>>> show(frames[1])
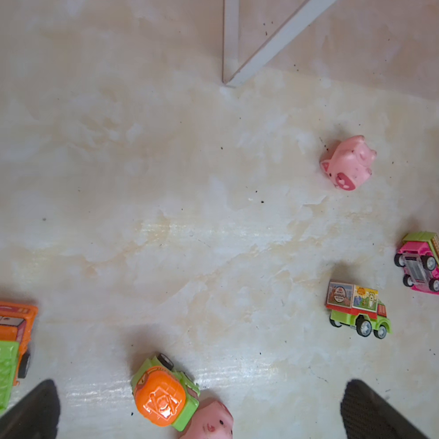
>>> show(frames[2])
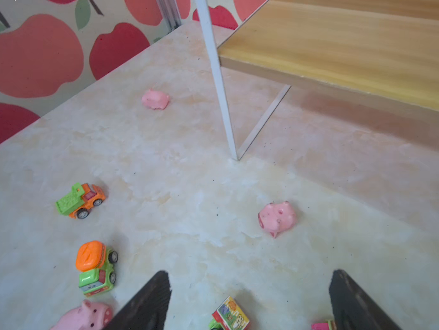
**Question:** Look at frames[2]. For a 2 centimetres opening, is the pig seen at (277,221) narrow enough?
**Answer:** no

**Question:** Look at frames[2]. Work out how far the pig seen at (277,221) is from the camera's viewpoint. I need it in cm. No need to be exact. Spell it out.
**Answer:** twenty-four centimetres

